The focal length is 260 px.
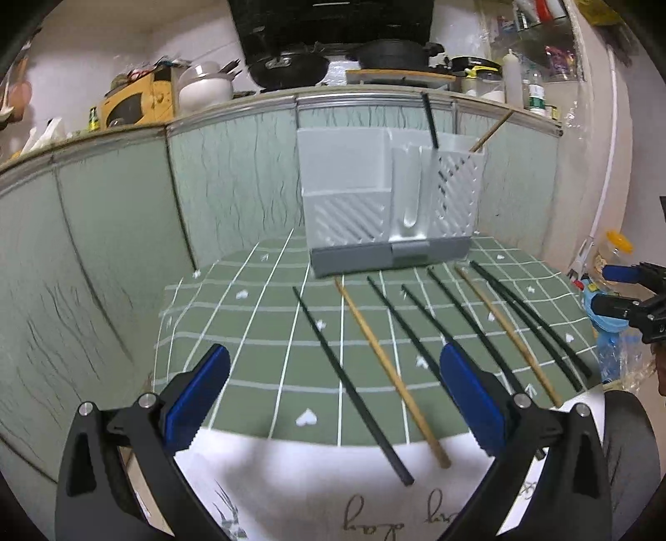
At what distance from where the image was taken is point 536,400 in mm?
150

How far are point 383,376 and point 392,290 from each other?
0.12 meters

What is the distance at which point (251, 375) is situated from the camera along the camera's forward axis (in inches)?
7.97

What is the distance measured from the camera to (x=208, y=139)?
2.093 ft

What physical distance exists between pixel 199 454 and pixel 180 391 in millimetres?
124

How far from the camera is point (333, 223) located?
0.30 m

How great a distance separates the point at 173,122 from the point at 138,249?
426 mm

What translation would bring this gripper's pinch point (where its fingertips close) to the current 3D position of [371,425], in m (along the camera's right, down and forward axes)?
(0.028, 0.072, 0.031)

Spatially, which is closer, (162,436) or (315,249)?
(162,436)

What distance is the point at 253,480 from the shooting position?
0.399ft

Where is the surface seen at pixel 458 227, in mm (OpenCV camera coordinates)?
(176, -70, 324)

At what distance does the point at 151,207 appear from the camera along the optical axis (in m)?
0.62

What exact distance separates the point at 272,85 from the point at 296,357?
3.221 ft

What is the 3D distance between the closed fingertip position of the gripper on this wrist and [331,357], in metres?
0.10

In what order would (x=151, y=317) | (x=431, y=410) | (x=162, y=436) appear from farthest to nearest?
(x=151, y=317) → (x=431, y=410) → (x=162, y=436)

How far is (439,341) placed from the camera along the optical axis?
0.736 ft

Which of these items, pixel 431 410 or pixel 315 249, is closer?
pixel 431 410

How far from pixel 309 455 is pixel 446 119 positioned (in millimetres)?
789

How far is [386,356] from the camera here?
0.706 feet

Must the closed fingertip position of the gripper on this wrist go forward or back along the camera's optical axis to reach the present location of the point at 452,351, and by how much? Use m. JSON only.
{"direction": "back", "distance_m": 0.035}

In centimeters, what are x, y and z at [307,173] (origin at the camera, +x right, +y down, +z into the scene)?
(-3.0, -12.1, 28.4)

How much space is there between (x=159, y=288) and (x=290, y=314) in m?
0.65

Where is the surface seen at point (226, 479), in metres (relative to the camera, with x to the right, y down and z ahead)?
(-0.072, 0.137, 0.122)

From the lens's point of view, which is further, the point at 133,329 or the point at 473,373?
the point at 133,329

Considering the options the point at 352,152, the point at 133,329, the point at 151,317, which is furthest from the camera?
the point at 151,317

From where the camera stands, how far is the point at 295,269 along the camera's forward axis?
35.4cm

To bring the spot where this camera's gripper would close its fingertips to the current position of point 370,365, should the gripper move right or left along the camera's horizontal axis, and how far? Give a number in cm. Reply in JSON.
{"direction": "right", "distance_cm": 3.2}
